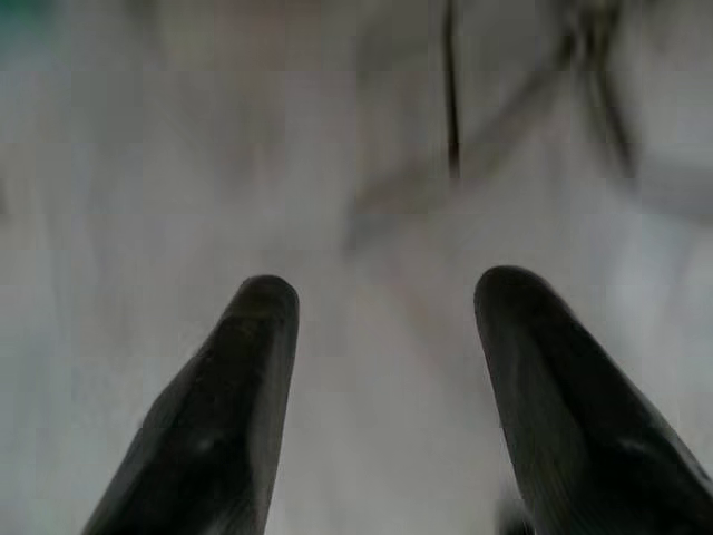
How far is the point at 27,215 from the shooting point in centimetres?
86.8

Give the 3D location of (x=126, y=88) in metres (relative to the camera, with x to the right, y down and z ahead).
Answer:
(-0.456, -0.346, 0.874)

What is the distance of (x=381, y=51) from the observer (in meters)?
0.946

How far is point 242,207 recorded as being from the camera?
0.865m

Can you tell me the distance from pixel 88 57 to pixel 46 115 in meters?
0.136

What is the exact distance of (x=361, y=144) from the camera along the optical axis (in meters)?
0.873

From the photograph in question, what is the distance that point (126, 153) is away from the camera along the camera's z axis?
882mm

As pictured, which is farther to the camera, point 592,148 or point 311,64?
point 311,64

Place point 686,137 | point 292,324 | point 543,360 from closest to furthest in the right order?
1. point 543,360
2. point 292,324
3. point 686,137

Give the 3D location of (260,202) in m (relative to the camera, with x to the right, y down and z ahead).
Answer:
(-0.191, -0.122, 0.862)

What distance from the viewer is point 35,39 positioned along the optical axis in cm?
82.8

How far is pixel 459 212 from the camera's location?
81.7cm

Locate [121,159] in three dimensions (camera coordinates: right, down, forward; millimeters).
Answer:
(-468, -209, 881)

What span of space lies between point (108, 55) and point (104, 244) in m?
0.361

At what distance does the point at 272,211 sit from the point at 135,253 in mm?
281

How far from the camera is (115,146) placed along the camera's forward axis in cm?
87.8

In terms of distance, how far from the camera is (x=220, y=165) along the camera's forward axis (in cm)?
91.3

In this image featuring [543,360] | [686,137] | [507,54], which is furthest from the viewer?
[507,54]

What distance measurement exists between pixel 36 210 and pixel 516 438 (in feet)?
3.394

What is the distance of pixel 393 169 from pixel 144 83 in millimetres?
518

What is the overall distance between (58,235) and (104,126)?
23.1 cm

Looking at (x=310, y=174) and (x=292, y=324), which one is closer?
(x=292, y=324)

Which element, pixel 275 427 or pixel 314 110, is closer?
pixel 275 427
